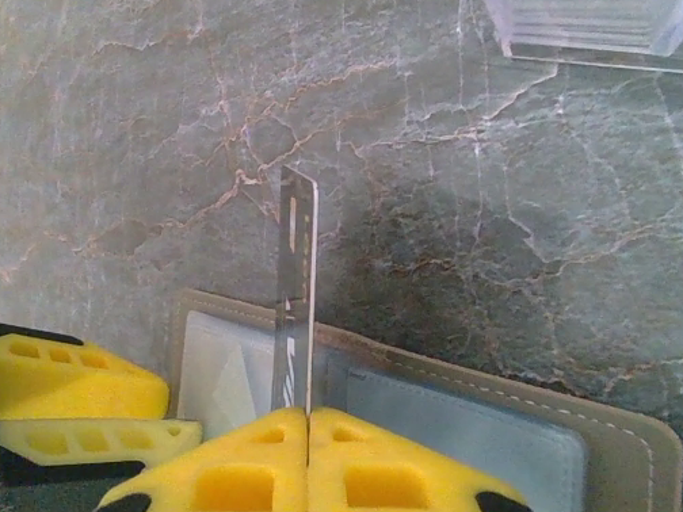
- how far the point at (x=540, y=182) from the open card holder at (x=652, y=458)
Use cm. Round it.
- ~5cm
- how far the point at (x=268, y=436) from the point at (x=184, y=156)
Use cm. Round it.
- ~15cm
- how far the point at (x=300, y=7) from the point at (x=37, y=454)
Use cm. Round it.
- ~14cm
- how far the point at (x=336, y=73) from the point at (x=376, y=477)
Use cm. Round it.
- ~11cm
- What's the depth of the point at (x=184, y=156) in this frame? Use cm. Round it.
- ~20cm
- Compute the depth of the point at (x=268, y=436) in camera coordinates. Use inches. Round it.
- ~3in
